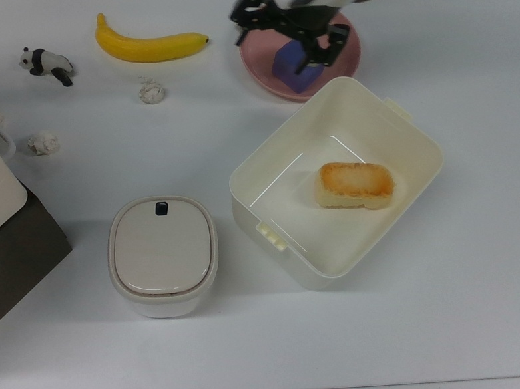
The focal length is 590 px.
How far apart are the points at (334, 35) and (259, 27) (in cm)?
9.6
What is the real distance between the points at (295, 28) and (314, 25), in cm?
4.9
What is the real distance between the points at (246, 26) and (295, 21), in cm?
8.9
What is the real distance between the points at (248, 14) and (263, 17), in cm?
2.3
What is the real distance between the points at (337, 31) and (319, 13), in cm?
7.2
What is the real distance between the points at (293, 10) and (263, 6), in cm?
8.6
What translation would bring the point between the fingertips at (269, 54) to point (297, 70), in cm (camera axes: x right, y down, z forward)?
3.8, 2.3, -0.6
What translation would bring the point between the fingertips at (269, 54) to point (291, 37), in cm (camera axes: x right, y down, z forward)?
2.4, -1.3, -6.0
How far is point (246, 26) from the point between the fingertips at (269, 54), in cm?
6.9
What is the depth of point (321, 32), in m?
0.75
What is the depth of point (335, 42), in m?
0.75
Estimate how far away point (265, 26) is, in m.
0.76
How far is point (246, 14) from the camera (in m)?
0.78
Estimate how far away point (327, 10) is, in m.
0.68
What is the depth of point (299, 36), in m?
0.75
